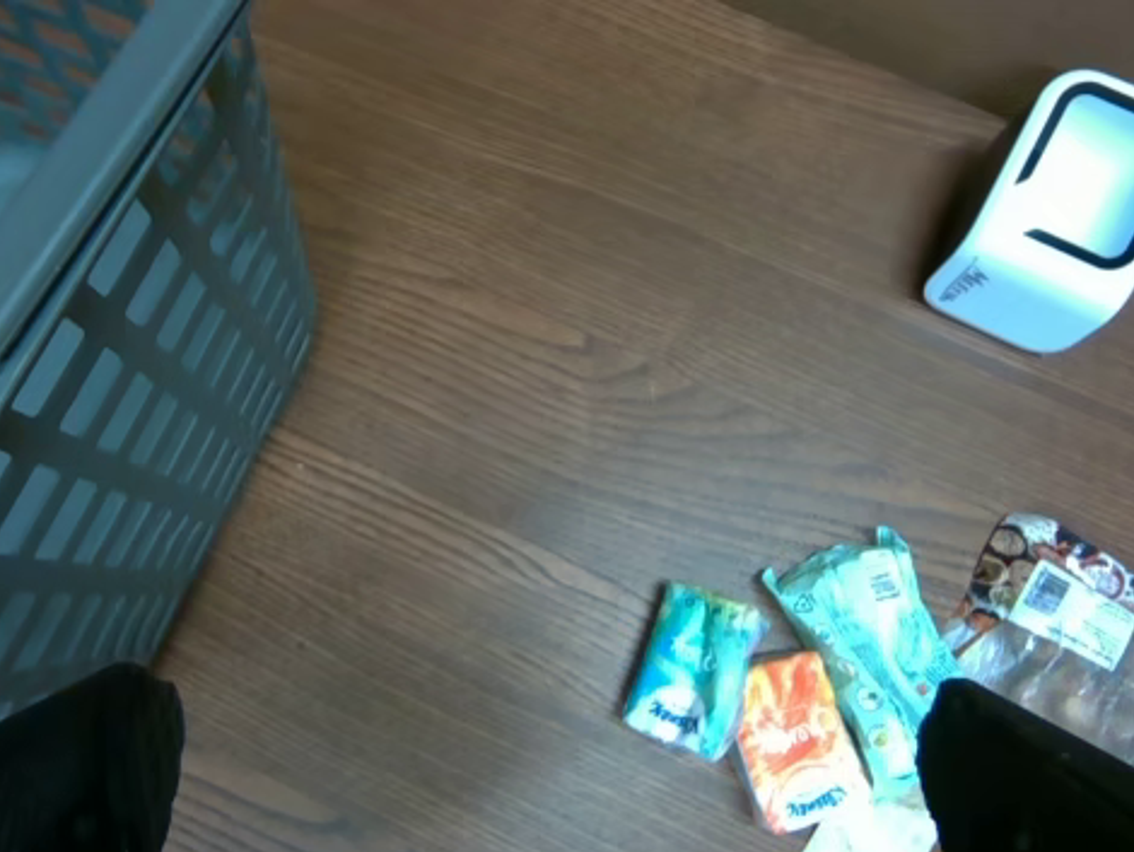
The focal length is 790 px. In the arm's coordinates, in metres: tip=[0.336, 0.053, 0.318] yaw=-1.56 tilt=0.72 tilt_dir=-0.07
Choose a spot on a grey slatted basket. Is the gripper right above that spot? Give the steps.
Grey slatted basket: pixel (44, 300)
Where the gripper would land: (498, 662)
Error right in the picture ≈ -0.100 m
Error up in the picture ≈ 0.077 m
Picture right, in the arm's axes = (cos(yaw), sin(yaw)) = (cos(-1.56), sin(-1.56)) = (0.011, -1.000)
Picture up, in the arm's axes = (-sin(yaw), cos(yaw)) = (1.000, 0.011)
Move = error right × picture right + error up × picture up = -0.100 × (0.011, -1.000) + 0.077 × (1.000, 0.011) = (0.076, 0.101) m
Target = tip + move = (0.336, 0.053) + (0.076, 0.101) = (0.412, 0.154) m
Distance to move = √(0.076² + 0.101²) = 0.126 m
Lined up (within 0.02 m)? 0.126 ≥ 0.02, so no
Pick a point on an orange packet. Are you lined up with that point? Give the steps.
Orange packet: pixel (807, 780)
Where the gripper would land: (498, 662)
Error right in the picture ≈ 0.148 m
Error up in the picture ≈ -0.054 m
Picture right, in the arm's axes = (cos(yaw), sin(yaw)) = (cos(-1.56), sin(-1.56)) = (0.011, -1.000)
Picture up, in the arm's axes = (-sin(yaw), cos(yaw)) = (1.000, 0.011)
Move = error right × picture right + error up × picture up = 0.148 × (0.011, -1.000) + (-0.054) × (1.000, 0.011) = (-0.052, -0.149) m
Target = tip + move = (0.336, 0.053) + (-0.052, -0.149) = (0.284, -0.096) m
Distance to move = √((-0.052)² + (-0.149)²) = 0.158 m
Lined up (within 0.02 m)? 0.158 ≥ 0.02, so no
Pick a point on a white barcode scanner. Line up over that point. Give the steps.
White barcode scanner: pixel (1036, 278)
Where the gripper would land: (498, 662)
Error right in the picture ≈ 0.279 m
Error up in the picture ≈ 0.197 m
Picture right, in the arm's axes = (cos(yaw), sin(yaw)) = (cos(-1.56), sin(-1.56)) = (0.011, -1.000)
Picture up, in the arm's axes = (-sin(yaw), cos(yaw)) = (1.000, 0.011)
Move = error right × picture right + error up × picture up = 0.279 × (0.011, -1.000) + 0.197 × (1.000, 0.011) = (0.200, -0.277) m
Target = tip + move = (0.336, 0.053) + (0.200, -0.277) = (0.536, -0.224) m
Distance to move = √(0.200² + (-0.277)²) = 0.342 m
Lined up before the move (within 0.02 m)? 0.342 ≥ 0.02, so no
